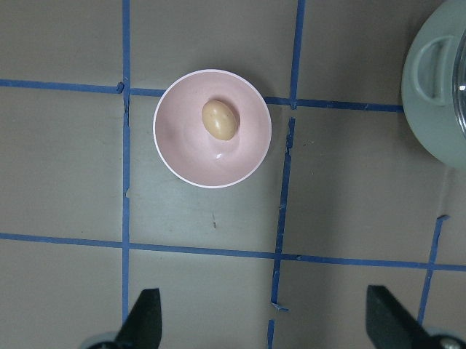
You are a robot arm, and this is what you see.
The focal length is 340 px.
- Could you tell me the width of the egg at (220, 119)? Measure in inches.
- 2.2 inches
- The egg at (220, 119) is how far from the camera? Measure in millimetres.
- 445 millimetres
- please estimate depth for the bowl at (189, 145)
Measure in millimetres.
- 484 millimetres
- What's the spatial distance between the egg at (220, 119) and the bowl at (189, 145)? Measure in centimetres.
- 6.8 centimetres
